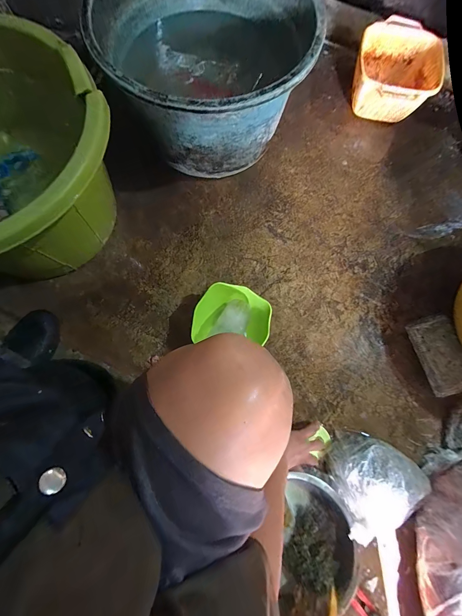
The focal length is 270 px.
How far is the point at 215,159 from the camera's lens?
684mm

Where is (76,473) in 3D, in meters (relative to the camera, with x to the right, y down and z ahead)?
(-0.105, 0.113, 0.186)

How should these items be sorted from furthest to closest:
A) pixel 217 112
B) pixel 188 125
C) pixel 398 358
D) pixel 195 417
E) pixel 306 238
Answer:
pixel 306 238, pixel 398 358, pixel 188 125, pixel 217 112, pixel 195 417

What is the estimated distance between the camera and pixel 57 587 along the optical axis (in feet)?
0.446

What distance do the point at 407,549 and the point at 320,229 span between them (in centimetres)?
75.3

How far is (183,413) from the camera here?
21.7 cm

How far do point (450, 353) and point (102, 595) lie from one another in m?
0.768

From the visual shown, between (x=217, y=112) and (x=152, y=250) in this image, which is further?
(x=152, y=250)

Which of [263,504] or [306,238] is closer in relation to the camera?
[263,504]

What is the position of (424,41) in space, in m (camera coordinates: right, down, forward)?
(0.535, -0.738, 0.751)

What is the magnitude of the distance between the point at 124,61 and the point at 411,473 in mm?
1163

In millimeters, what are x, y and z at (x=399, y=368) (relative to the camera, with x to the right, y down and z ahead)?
(408, 147, 657)

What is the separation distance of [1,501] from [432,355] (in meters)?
0.770

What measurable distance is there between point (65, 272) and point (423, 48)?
115.1 centimetres

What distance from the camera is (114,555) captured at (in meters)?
0.166

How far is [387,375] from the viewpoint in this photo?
25.95 inches

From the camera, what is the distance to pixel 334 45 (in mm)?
884

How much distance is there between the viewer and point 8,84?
55.6 cm

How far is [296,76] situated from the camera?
512 mm

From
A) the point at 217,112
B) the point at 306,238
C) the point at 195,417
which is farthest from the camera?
the point at 306,238

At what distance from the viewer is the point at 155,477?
0.213 meters

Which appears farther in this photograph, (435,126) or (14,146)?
(435,126)

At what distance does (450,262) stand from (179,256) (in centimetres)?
71.3
